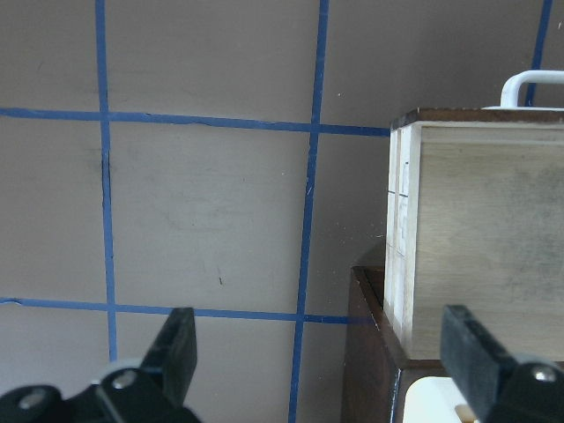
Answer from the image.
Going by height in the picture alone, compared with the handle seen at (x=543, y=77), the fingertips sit lower.
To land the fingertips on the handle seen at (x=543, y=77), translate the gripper 18.7 centimeters right, 10.8 centimeters up and 19.8 centimeters forward.
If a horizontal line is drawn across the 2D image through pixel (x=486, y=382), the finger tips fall above it.
